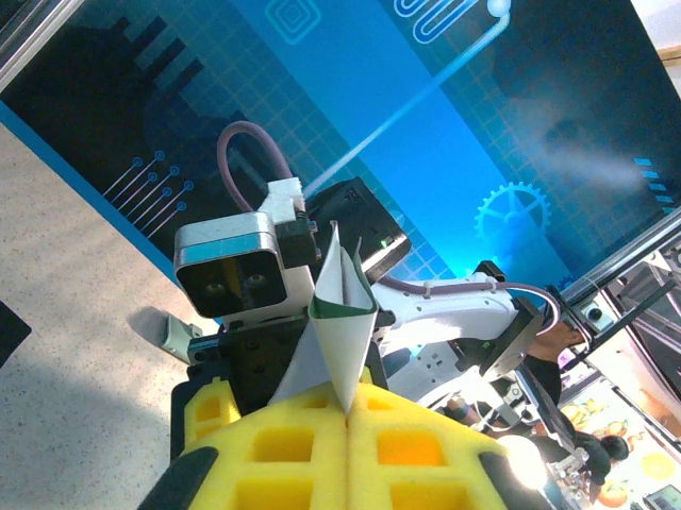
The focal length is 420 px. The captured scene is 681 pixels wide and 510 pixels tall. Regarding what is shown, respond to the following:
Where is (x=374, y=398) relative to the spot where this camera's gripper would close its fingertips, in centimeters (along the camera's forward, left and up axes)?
(-1.1, -0.5, 0.6)

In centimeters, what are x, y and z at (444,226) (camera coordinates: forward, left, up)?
(82.4, -20.6, 5.5)

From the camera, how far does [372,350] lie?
195 mm

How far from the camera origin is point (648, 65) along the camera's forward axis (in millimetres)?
735

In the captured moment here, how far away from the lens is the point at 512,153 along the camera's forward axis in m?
0.782

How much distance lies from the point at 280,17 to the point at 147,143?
32.7cm

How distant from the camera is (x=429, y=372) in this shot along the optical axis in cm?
52.2

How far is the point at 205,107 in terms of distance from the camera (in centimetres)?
74.0

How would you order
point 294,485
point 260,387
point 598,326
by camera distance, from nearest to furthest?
point 294,485
point 260,387
point 598,326

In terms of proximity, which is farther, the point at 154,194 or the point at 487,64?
the point at 154,194

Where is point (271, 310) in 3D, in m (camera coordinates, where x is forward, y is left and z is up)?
(0.210, 0.035, -0.029)

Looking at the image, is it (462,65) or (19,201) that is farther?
(462,65)

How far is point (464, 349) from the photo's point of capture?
19.87 inches

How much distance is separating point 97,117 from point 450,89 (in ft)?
2.094

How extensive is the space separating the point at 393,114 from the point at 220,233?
65.4 centimetres

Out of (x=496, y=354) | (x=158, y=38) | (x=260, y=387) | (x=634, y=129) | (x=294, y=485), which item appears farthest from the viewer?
(x=634, y=129)

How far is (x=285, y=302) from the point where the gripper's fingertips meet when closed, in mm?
116

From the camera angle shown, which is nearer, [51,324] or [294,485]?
[294,485]

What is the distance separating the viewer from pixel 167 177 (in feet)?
2.543

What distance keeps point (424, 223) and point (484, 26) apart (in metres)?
0.362

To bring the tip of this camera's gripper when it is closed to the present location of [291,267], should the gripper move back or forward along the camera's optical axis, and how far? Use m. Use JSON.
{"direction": "forward", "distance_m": 0.087}

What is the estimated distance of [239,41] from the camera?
70.8 centimetres

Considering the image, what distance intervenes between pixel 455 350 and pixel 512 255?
41.4 cm

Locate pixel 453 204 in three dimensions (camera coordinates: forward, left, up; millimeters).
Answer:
(810, -222, 98)

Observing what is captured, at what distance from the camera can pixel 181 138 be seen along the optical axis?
0.755 metres

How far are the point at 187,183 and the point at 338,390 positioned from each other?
77.5 cm

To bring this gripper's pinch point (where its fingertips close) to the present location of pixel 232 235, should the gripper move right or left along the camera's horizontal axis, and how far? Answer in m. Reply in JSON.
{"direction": "left", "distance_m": 0.044}
